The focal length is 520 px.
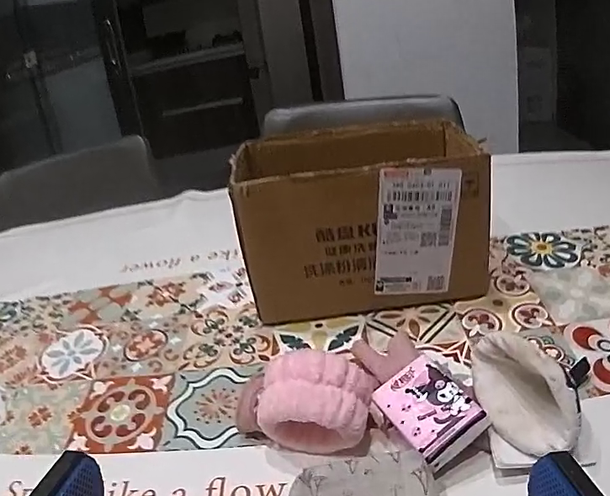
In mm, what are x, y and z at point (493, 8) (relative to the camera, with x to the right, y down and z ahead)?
(590, -781, 1459)

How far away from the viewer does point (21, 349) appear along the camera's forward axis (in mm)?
538

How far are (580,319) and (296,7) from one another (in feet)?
4.834

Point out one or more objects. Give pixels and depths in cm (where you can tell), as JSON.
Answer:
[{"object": "cream mitten", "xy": [528, 402], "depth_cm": 31.8}, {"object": "pink band", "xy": [314, 406]}, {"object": "tiled runner", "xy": [28, 376], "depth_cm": 49.1}, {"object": "pink packet", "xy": [429, 412], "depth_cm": 32.4}, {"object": "open box", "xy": [364, 225], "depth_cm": 45.7}]

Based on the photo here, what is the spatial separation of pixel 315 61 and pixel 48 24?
97.4 centimetres

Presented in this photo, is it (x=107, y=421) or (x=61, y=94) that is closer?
(x=107, y=421)

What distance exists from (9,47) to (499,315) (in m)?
1.909

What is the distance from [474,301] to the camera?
1.631ft

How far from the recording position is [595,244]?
0.562 metres

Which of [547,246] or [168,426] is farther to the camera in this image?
[547,246]

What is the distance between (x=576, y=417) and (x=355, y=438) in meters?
0.151

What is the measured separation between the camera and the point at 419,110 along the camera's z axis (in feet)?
2.902

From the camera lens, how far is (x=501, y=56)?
153.1 cm

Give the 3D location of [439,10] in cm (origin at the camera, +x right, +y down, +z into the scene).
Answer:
(41.4, -75.7, 147.5)

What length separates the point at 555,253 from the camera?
558 millimetres

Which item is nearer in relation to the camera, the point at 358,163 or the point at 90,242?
the point at 358,163

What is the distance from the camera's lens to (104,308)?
0.595m

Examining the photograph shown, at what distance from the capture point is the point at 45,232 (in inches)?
34.50
